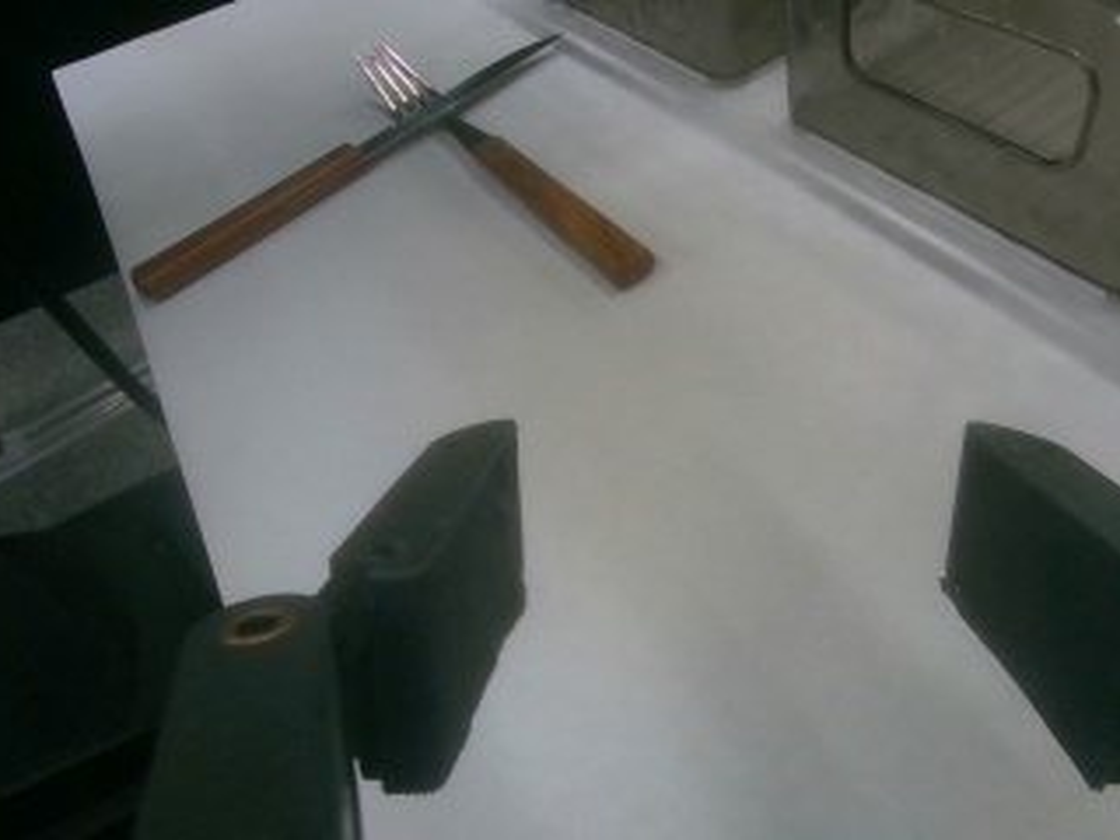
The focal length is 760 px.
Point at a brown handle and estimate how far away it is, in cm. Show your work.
Position in the image: (190, 257)
Opposite edges: (140, 288), (363, 155)
Apparent size = √((363 − 140)² + (288 − 155)²) = 260 px
Physical size ≈ 9.7 cm
Depth = focal length × physical size / apparent size = 760 × 9.7 / 260 = 28.4 cm
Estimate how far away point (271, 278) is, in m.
0.279
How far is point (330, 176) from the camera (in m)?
0.304
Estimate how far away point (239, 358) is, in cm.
25.6
